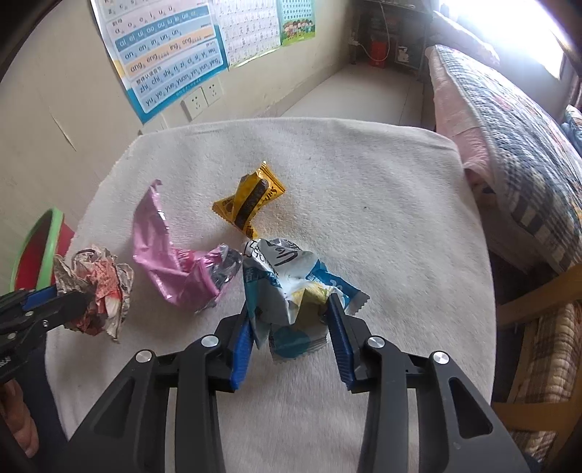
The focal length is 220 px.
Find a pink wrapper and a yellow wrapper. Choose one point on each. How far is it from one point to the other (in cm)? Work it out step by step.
Pink wrapper: pixel (163, 262), depth ≈ 16.1 cm
Yellow wrapper: pixel (251, 204), depth ≈ 16.6 cm
Gap across the image ≈ 8.7 cm
Depth gap = 16.6 − 16.1 = 0.5 cm
Total distance = √(gap across the image² + depth gap²) = √(8.7² + 0.5²) = 8.7 cm
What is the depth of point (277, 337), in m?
0.117
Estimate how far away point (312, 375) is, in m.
0.140
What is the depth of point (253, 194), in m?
0.167
